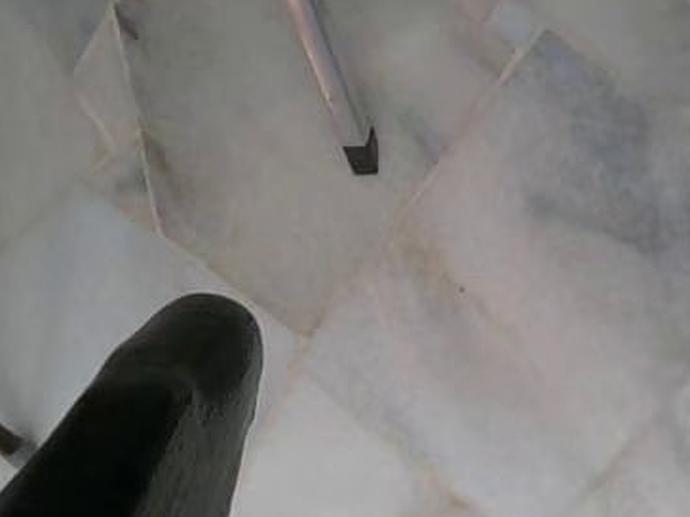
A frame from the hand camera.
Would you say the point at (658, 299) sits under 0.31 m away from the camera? no
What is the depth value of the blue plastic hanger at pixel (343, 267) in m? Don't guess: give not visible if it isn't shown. not visible
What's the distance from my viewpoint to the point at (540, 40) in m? The depth is 0.583 m.
